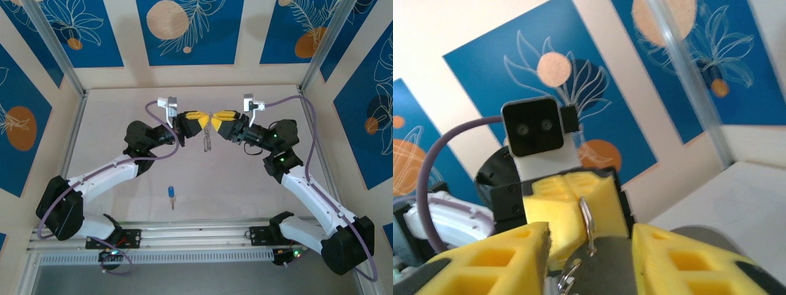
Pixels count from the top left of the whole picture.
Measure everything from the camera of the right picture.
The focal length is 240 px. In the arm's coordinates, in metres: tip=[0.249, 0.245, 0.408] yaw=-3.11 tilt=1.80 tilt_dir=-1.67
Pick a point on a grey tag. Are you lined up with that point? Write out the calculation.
Grey tag: pixel (617, 265)
Spot straight below the gripper: (607, 259)
Error right in the image ≈ 0.003 m
Error up in the image ≈ -0.002 m
Image right, in the arm's axes = (cos(yaw), sin(yaw)) = (cos(-3.11), sin(-3.11)) = (-1.000, -0.032)
Image up, in the arm's axes = (-sin(yaw), cos(yaw)) = (0.032, -1.000)
Move = error right × image right + error up × image up = 0.003 × (-1.000, -0.032) + (-0.002) × (0.032, -1.000) = (-0.003, 0.002) m
Goal = tip + move = (0.249, 0.245) + (-0.003, 0.002) = (0.246, 0.247) m
Distance to move = √((-0.003)² + 0.002²) = 0.004 m
Lined up (within 0.02 m)? 0.004 < 0.02, so yes
